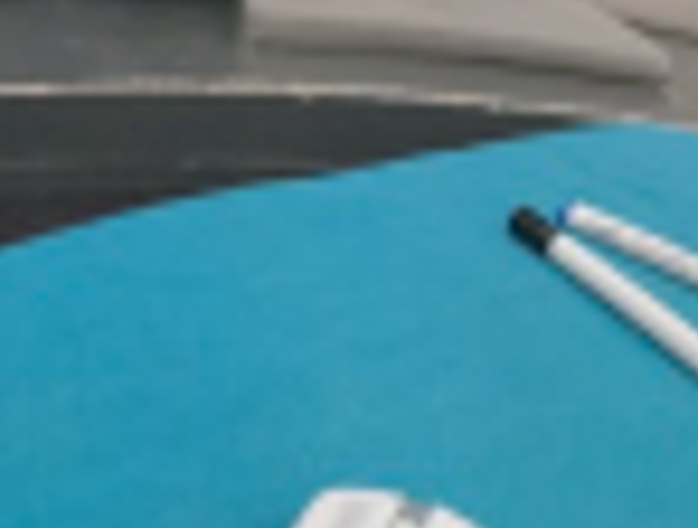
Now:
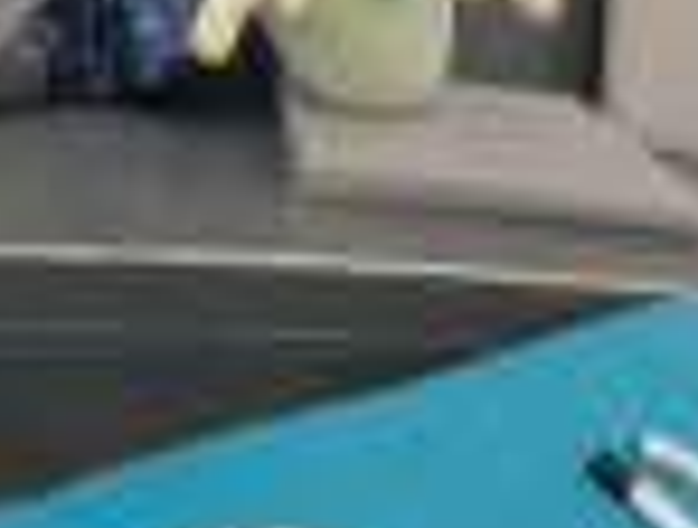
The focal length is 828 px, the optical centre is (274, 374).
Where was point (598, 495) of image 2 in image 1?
[518, 248]
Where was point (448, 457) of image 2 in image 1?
[367, 219]
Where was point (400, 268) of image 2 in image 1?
[341, 92]
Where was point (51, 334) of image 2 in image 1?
[5, 170]
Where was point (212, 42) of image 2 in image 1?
out of view
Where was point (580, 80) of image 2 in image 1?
out of view
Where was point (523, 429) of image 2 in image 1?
[448, 202]
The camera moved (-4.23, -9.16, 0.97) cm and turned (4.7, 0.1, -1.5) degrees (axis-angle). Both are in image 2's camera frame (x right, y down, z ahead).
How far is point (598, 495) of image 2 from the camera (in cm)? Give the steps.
Match in image 1: (518, 248)
Lens distortion: too large to triangulate
Depth ~ 42.0 cm
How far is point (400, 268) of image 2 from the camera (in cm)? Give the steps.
Match in image 1: (341, 92)
Lens distortion: too large to triangulate
Depth ~ 66.4 cm
